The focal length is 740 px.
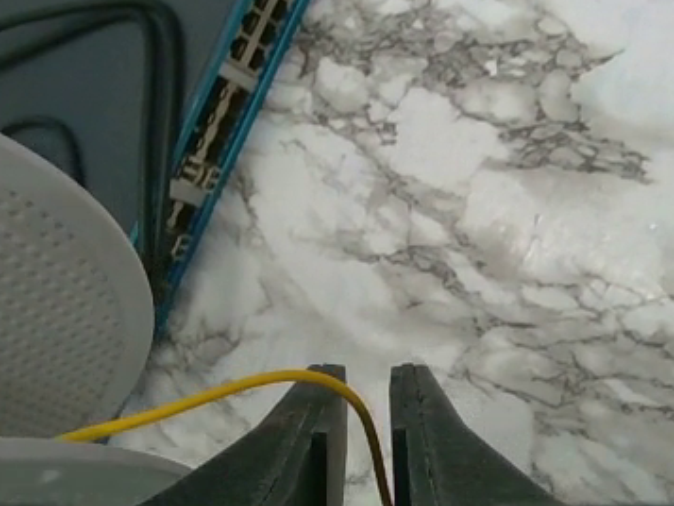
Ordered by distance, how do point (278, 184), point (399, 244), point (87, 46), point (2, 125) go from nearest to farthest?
point (399, 244) → point (278, 184) → point (87, 46) → point (2, 125)

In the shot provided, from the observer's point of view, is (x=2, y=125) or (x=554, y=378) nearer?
(x=554, y=378)

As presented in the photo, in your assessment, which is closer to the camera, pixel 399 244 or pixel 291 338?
pixel 399 244

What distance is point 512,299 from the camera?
308 millimetres

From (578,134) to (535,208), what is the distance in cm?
3.5

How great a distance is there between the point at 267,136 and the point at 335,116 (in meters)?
0.045

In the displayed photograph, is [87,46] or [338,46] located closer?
[338,46]

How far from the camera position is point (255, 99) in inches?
16.09

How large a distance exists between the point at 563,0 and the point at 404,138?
9.3 centimetres

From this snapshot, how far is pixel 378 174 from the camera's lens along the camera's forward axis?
360mm

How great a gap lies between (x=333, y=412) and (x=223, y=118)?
0.294 meters

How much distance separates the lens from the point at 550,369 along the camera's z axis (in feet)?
0.960

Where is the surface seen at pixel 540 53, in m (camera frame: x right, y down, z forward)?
(0.089, -0.087, 0.322)

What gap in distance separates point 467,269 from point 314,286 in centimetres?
8.3

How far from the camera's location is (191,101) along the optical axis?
0.380 meters

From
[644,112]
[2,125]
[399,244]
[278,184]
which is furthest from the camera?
[2,125]

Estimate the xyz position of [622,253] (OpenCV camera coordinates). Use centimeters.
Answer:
(11.3, 0.0, 28.5)

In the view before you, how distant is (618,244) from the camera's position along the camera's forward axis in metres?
0.286

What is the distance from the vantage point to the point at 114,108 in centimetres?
41.5

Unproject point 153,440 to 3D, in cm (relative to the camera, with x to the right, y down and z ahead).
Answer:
(-10.0, 10.3, 41.1)

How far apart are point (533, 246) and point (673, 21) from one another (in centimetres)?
10.6

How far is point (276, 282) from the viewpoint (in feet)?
1.258

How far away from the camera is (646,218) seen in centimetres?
28.2
